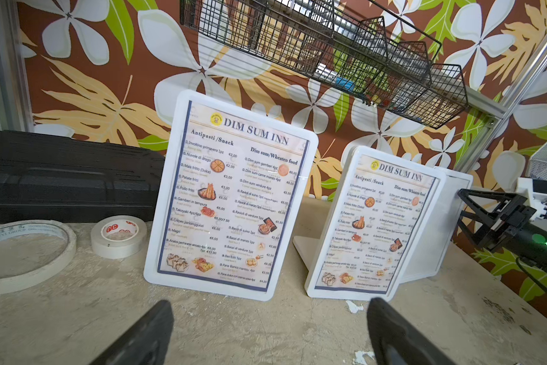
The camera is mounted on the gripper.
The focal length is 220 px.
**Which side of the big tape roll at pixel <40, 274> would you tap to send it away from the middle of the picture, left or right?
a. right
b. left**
a. right

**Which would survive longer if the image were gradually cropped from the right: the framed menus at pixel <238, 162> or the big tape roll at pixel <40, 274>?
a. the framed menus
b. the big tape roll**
b. the big tape roll

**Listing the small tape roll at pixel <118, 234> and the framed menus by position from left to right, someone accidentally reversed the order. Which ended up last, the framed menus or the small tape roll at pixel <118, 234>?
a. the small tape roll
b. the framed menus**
a. the small tape roll

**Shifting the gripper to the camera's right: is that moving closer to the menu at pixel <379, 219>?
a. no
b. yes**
b. yes

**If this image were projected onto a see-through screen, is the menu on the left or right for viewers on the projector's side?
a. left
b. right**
b. right

